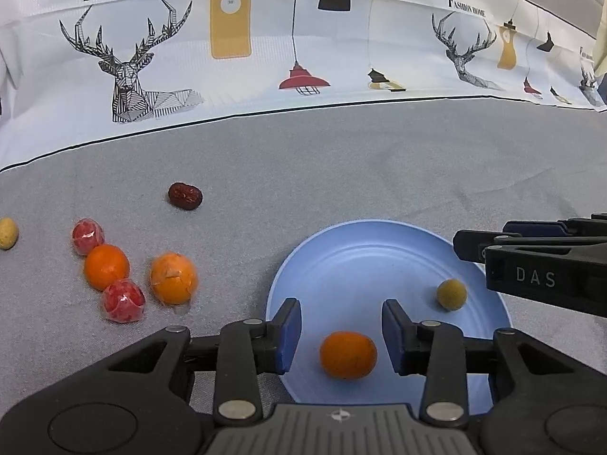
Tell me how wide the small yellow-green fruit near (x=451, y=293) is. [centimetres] 2.7 centimetres
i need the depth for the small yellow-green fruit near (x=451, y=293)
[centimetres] 28.1 centimetres
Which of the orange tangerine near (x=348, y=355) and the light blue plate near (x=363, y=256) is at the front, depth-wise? The orange tangerine
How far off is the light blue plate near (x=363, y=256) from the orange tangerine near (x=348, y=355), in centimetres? 10.5 centimetres
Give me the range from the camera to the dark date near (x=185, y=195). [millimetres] 293 millimetres
